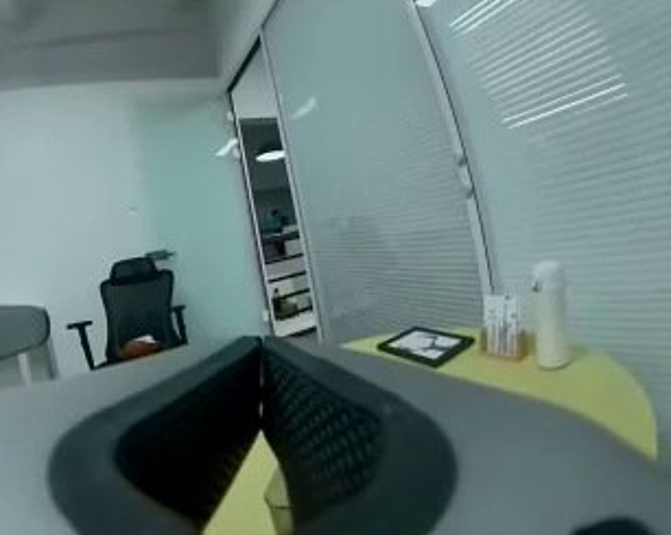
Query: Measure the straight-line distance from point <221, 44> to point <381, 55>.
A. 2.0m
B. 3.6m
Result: A
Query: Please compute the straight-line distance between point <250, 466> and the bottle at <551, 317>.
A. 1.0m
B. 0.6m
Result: B
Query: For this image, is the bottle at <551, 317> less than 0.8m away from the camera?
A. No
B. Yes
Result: B
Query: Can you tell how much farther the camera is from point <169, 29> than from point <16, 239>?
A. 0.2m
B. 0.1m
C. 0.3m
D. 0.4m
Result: D
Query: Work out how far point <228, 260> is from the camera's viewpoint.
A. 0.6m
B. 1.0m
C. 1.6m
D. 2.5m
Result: D
